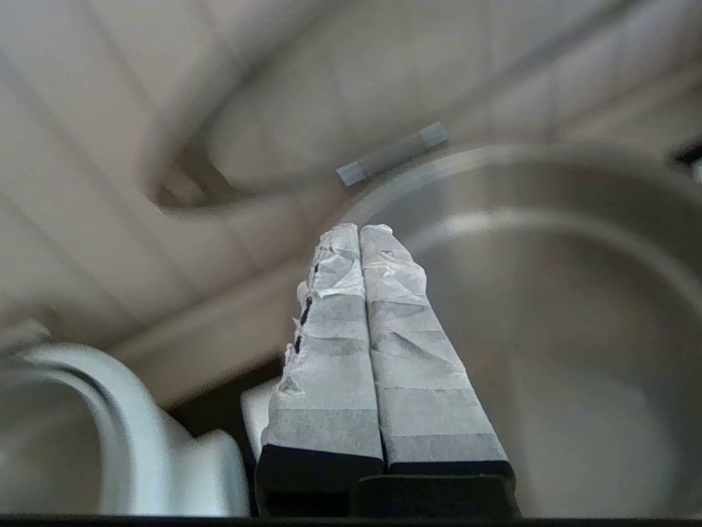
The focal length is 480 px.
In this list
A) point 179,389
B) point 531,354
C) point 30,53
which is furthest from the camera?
point 179,389

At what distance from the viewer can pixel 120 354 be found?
0.51 meters

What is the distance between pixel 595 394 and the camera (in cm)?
37.5

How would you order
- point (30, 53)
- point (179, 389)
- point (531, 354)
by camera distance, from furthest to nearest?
point (179, 389) > point (531, 354) > point (30, 53)

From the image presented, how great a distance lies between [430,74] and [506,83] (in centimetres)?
8.9

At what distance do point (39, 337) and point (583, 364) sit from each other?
18.25 inches

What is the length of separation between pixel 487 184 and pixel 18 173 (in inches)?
16.17

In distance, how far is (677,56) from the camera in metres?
0.55

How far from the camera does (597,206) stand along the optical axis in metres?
0.41

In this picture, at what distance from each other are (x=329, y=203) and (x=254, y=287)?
0.12 metres

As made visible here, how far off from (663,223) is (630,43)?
263 mm

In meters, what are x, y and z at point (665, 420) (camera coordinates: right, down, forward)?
(0.216, 0.108, 0.340)

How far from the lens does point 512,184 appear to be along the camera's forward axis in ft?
1.43

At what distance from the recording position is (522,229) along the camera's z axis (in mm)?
447

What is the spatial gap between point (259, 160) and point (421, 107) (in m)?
0.17

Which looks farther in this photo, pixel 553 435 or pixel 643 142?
pixel 643 142

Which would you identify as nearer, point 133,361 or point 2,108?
point 2,108

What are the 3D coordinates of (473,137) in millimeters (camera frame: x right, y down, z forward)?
(133, -138, 535)

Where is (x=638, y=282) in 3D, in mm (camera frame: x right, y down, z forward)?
(223, 15, 387)

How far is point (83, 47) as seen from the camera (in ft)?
1.15

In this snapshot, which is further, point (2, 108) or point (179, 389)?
point (179, 389)

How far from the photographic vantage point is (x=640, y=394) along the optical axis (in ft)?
1.18

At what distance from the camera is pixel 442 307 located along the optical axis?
1.471 feet
